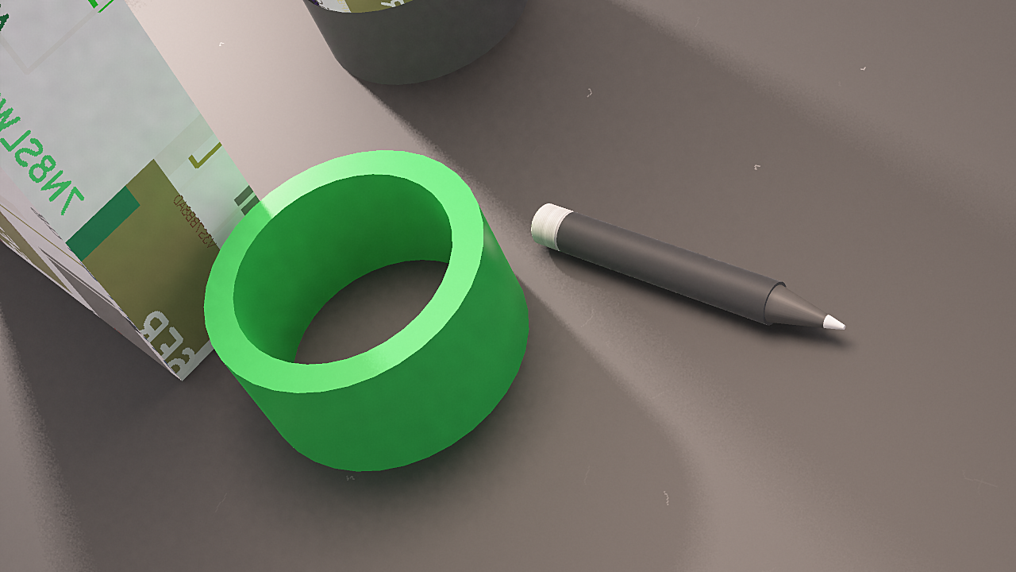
the depth at the marker located at column 675, row 268 in meters?
Answer:
0.520
Estimate the real-world distance between the surface at column 354, row 167 and the marker located at column 675, row 268. Use meters.
Answer:
0.114
I want to know how far the surface at column 359, row 204 is from the camera. Use meters.
Answer:
0.553
depth of the surface at column 80, row 196
Use meters.
Answer:
0.511
Does the surface at column 382, row 429 sit beyond the 0.4 m mark from the camera? Reply YES or NO.
Answer:
YES.
What is the Euclidean distance between the surface at column 162, row 94 and the surface at column 359, row 204 in meters?
Answer:
0.078
Camera distance of the surface at column 760, row 304 in meters?
Answer:
0.503
